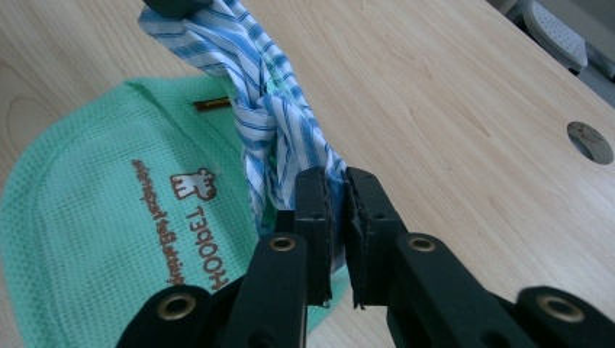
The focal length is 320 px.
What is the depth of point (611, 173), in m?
0.286
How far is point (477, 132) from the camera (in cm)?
26.7
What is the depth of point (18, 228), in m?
0.153
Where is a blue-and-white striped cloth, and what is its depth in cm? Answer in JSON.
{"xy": [216, 39], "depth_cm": 10.5}
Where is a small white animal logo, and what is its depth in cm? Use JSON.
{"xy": [190, 184], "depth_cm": 18.1}
